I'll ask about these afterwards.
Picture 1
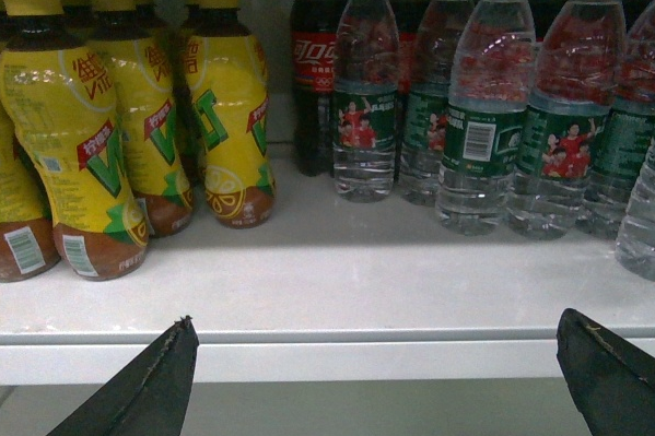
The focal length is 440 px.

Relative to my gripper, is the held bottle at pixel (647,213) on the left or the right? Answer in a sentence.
I'm going with right.

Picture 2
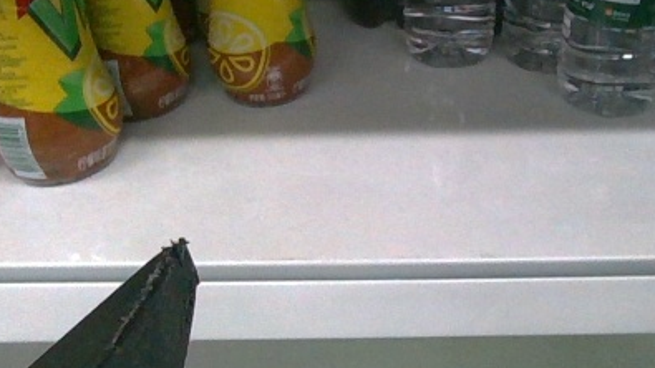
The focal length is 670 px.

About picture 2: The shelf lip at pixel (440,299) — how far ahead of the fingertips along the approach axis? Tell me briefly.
Approximately 14.4 centimeters.

